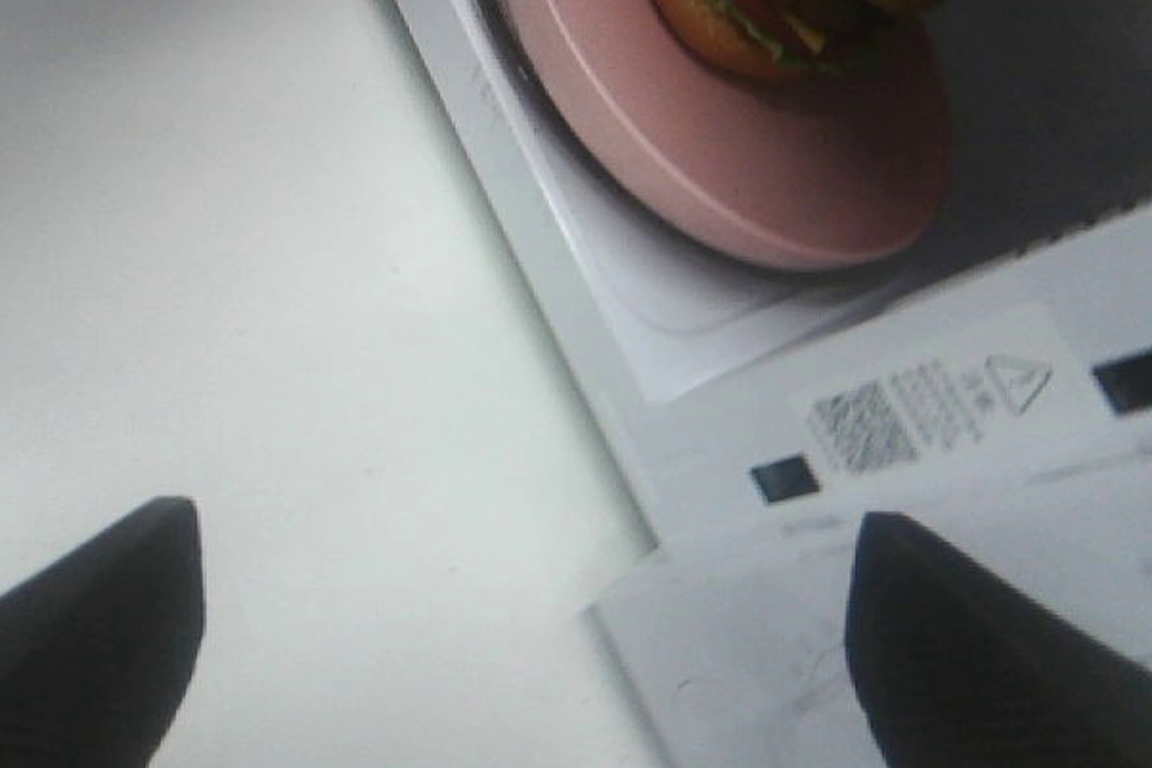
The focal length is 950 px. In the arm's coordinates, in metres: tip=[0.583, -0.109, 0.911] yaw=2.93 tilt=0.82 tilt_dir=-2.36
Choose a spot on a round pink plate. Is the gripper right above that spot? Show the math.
Round pink plate: pixel (818, 171)
Where the gripper would land: (228, 633)
Offset right in the image ≈ 0.174 m
Offset up in the image ≈ 0.151 m
Image right, in the arm's axes = (cos(yaw), sin(yaw)) = (cos(2.93), sin(2.93)) = (-0.978, 0.210)
Image up, in the arm's axes = (-sin(yaw), cos(yaw)) = (-0.210, -0.978)
Move = offset right * image right + offset up * image up = 0.174 * (-0.978, 0.210) + 0.151 * (-0.210, -0.978) = (-0.202, -0.111) m
New position = tip + move = (0.583, -0.109) + (-0.202, -0.111) = (0.381, -0.220) m
Distance to move = sqrt((-0.202)^2 + (-0.111)^2) = 0.230 m
Lined up (within 0.02 m)? 0.230 >= 0.02, so no
